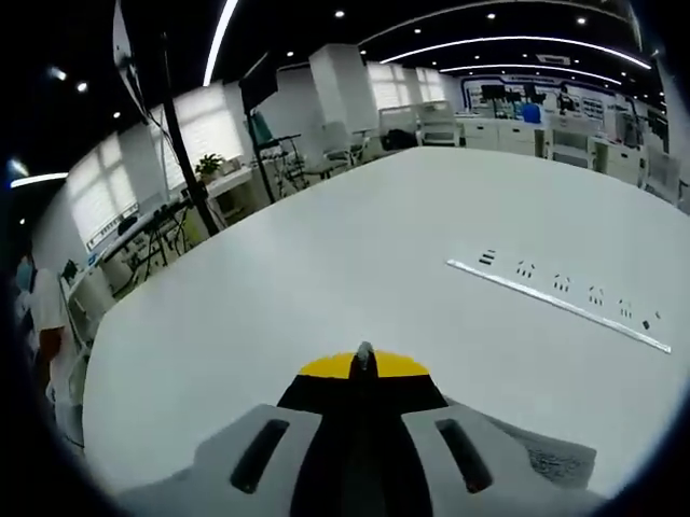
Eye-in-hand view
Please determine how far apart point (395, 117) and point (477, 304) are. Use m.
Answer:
Straight line: 2.722 m.
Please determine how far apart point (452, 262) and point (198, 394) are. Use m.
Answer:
Straight line: 0.273 m.
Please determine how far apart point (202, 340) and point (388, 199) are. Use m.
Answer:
Straight line: 0.352 m.
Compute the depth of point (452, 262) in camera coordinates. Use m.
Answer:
About 0.217 m.
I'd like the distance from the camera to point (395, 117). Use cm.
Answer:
Maybe 233.3 cm.
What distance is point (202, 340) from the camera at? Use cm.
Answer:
About 18.7 cm.
